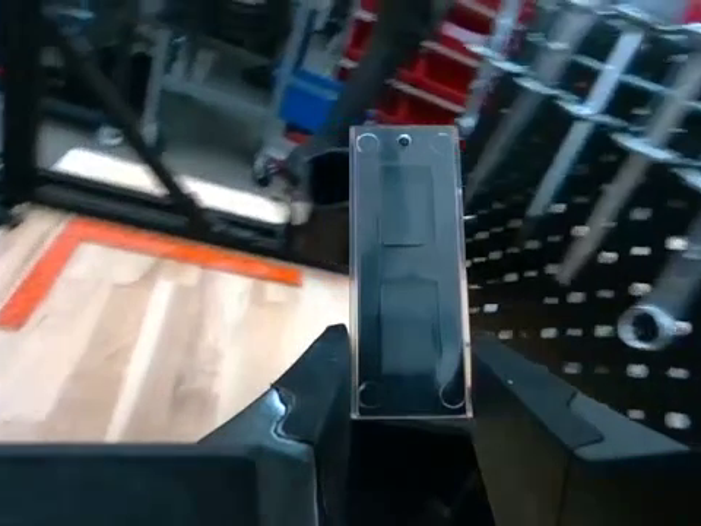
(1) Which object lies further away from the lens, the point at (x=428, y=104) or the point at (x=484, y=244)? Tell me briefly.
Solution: I'd go with the point at (x=428, y=104).
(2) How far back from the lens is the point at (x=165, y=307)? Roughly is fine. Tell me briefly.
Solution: The depth is 536 mm.
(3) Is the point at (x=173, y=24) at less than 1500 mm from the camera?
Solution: no
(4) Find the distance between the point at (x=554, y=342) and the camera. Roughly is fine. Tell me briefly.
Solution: Somewhere near 251 mm.
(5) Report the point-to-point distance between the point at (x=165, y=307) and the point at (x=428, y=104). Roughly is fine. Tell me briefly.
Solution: My estimate is 3196 mm.
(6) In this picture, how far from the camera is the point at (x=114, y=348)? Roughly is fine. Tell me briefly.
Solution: Somewhere near 467 mm.
